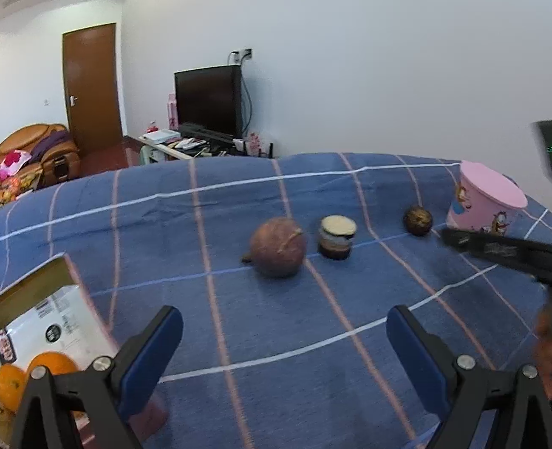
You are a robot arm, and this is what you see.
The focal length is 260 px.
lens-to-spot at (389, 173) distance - 30.0 cm
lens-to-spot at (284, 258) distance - 19.5 cm
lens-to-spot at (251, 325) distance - 17.7 cm
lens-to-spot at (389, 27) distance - 75.3 cm
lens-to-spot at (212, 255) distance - 23.5 cm
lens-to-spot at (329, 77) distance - 105.6 cm
